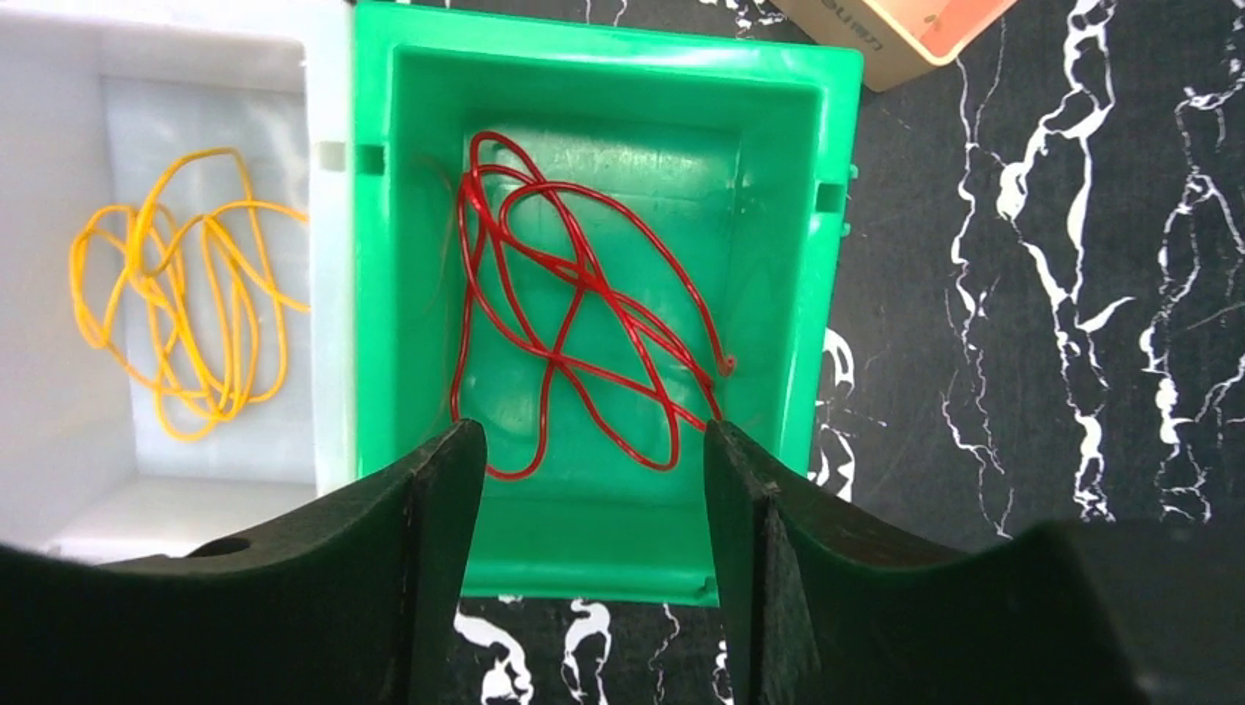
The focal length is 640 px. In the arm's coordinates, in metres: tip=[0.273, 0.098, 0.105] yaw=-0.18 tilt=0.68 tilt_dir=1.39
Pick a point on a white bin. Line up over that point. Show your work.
White bin: at (126, 94)
Spot straight below the gripper: (596, 366)
Offset right in the image ≈ -0.158 m
Offset up in the image ≈ 0.092 m
Image right, in the arm's axes = (cos(yaw), sin(yaw)) = (cos(-0.18), sin(-0.18)) = (0.984, -0.179)
Image up, in the arm's axes = (-sin(yaw), cos(yaw)) = (0.179, 0.984)
Move = offset right × image right + offset up × image up = -0.158 × (0.984, -0.179) + 0.092 × (0.179, 0.984) = (-0.139, 0.119) m
Target = tip + move = (0.273, 0.098) + (-0.139, 0.119) = (0.134, 0.217) m
Distance to move = √((-0.139)² + 0.119²) = 0.183 m
Already lined up (within 0.02 m)? 0.183 ≥ 0.02, so no
